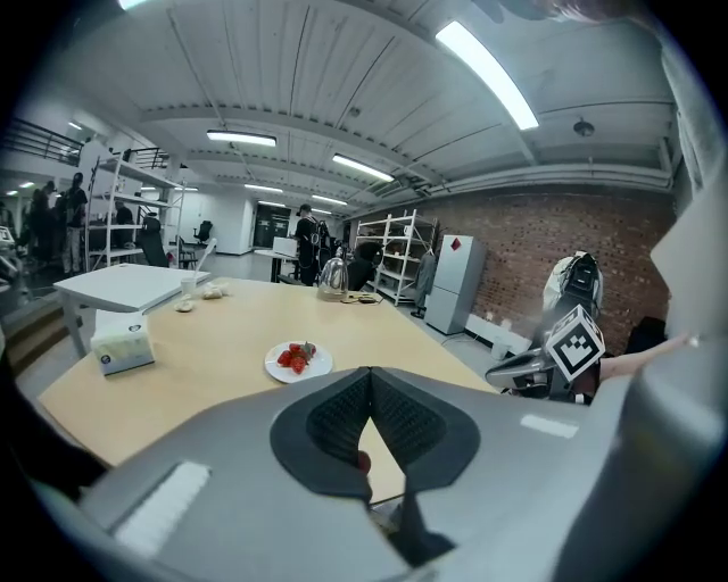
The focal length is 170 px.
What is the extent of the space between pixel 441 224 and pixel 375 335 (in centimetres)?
337.1

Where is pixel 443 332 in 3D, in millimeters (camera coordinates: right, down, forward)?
(1211, 753, 2527)

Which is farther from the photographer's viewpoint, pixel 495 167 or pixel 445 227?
pixel 445 227

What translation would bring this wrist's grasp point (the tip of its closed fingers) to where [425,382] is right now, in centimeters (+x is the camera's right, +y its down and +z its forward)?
(2.6, 0.2, -2.4)

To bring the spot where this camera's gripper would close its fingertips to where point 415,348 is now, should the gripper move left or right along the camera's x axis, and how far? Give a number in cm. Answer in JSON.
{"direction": "right", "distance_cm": 15.1}

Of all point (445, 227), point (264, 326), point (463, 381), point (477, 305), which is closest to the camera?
point (463, 381)

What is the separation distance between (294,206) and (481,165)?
4.849 meters

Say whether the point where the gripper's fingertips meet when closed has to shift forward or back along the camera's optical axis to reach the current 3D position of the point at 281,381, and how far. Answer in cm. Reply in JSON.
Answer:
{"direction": "forward", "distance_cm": 17.6}

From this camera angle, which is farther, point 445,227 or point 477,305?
point 445,227

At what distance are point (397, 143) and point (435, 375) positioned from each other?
125.46 inches

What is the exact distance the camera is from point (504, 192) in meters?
2.091

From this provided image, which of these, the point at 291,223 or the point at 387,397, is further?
the point at 291,223

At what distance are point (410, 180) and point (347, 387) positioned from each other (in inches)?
166.32

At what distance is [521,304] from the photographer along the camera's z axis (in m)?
1.902

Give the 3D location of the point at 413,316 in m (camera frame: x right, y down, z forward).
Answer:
(0.863, 0.581, 3.055)

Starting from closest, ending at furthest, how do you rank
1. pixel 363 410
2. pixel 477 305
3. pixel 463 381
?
1. pixel 363 410
2. pixel 463 381
3. pixel 477 305

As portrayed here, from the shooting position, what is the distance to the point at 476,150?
1904 millimetres

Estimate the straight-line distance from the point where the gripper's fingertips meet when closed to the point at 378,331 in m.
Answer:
0.508

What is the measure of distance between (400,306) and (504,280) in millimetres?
1968

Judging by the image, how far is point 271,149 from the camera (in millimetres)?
2714

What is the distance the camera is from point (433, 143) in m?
2.078

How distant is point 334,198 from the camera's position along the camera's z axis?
15.810 ft

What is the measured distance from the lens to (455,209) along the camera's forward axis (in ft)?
9.669

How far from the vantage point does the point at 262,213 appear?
14.521 feet

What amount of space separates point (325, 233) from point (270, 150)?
2562 mm

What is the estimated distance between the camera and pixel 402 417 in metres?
0.076

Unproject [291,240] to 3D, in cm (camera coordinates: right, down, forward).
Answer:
(-110.4, -66.2, 237.4)
